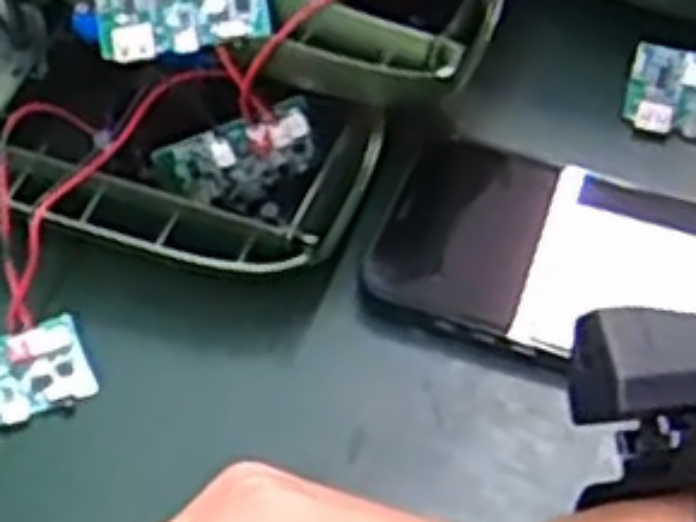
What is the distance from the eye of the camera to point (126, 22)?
468mm

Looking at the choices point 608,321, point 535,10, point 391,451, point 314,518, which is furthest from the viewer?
point 535,10

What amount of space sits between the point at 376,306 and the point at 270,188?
0.191 ft

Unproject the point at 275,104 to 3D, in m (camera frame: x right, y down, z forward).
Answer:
(-0.025, -0.053, 0.489)

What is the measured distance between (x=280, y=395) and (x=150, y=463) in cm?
4.7

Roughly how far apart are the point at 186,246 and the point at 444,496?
0.12m

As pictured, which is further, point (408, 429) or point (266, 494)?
point (408, 429)

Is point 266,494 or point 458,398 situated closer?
point 266,494

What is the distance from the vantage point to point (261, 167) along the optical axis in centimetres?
49.9

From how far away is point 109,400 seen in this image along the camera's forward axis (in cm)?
47.4

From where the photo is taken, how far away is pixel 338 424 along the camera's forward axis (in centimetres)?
46.7

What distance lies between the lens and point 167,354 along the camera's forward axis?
483mm

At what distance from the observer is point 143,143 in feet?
1.62

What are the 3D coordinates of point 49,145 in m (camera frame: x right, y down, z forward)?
(-0.104, -0.040, 0.506)

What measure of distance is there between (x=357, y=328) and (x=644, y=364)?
0.15 metres

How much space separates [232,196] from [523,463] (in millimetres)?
138

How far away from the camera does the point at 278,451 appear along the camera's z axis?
18.35 inches

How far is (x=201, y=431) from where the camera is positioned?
1.541 ft

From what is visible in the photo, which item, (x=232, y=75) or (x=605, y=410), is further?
(x=232, y=75)

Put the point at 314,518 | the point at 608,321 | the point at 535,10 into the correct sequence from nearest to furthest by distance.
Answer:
the point at 314,518 < the point at 608,321 < the point at 535,10

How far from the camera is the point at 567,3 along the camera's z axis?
559 millimetres

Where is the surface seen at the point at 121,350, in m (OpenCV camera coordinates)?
(-0.076, 0.030, 0.483)

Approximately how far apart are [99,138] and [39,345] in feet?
0.28
